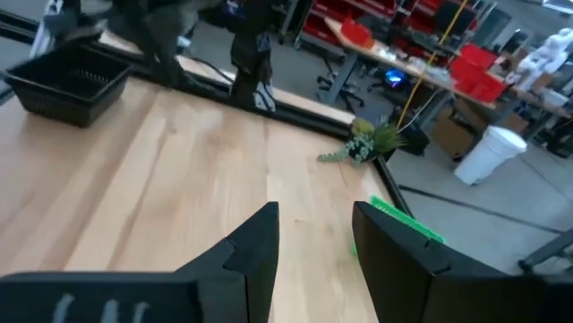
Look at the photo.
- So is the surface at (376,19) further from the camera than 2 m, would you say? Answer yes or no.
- yes
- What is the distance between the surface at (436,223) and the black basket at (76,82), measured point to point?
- ~2.33 m
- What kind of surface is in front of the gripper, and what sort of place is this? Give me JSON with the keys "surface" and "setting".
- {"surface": "light wooden tabletop", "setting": "indoor workshop or robotics lab"}
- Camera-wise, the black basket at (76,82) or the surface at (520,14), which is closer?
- the black basket at (76,82)
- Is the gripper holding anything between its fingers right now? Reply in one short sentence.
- No, the gripper's fingers are open with nothing held between them.
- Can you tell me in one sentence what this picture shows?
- A black two-fingered gripper is over a light wooden table with a black basket, a plant and a bright green object, with a cluttered workshop in the background.
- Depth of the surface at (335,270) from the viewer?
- ~0.43 m
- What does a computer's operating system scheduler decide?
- Which task runs next on the processor
